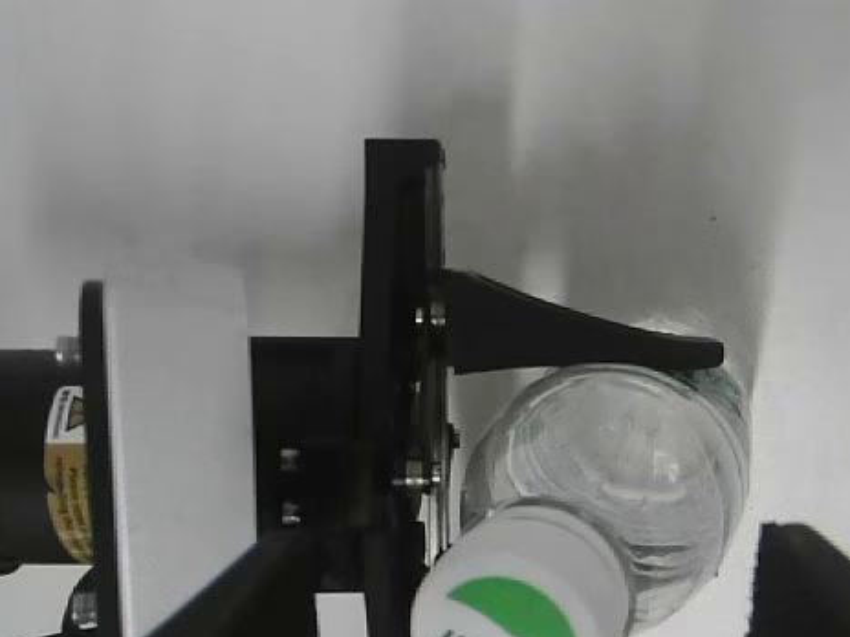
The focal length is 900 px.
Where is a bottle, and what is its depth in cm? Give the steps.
Position in the image: (607, 484)
Edges: (462, 494), (698, 585)
Apparent span = √((698 − 462)² + (585 − 494)²) = 253 px
True span ≈ 5.7 cm
Distance from the camera = focal length × true span ÷ apparent span = 900 × 5.7 ÷ 253 = 20.3 cm
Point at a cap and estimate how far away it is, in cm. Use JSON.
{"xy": [523, 612], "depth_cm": 13.5}
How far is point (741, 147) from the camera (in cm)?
27.6
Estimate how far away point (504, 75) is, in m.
0.28
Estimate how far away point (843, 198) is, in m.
0.27
